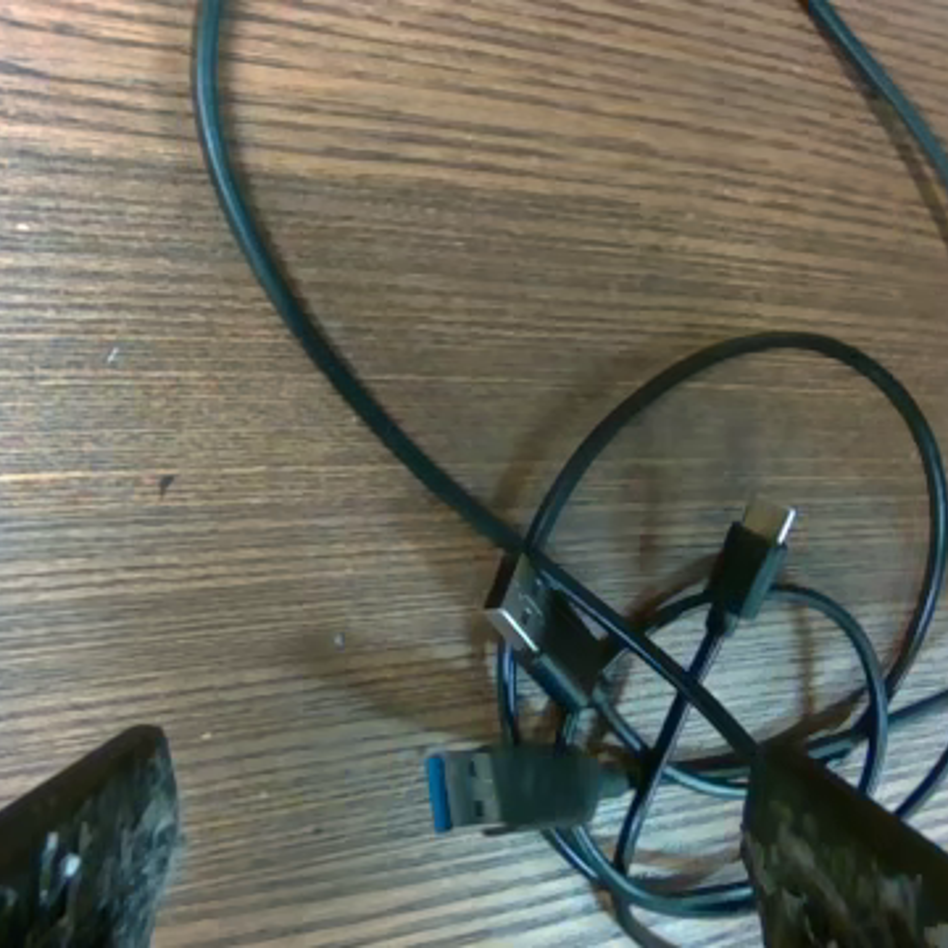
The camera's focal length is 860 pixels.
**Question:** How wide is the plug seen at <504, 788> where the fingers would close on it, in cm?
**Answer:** 1.4

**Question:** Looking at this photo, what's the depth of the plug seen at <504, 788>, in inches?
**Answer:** 6.0

